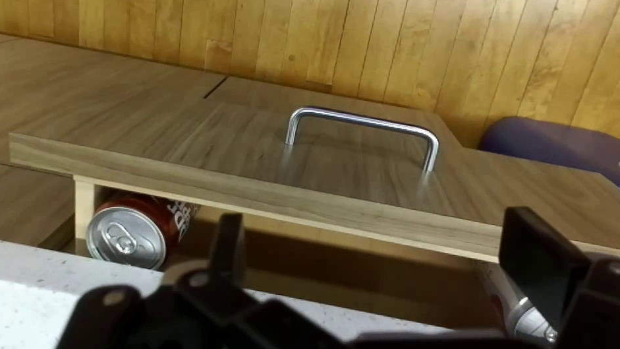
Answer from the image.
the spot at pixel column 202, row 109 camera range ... 38.9 cm
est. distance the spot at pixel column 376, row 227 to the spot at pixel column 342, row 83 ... 80.2 cm
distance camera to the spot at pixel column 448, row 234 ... 29.3 cm
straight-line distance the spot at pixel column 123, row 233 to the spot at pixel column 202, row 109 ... 13.1 cm
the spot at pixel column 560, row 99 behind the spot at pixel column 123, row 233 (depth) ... 75.4 cm
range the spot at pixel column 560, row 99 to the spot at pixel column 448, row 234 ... 90.1 cm
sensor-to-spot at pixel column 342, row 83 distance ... 105.9 cm
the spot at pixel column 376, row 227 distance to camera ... 29.1 cm
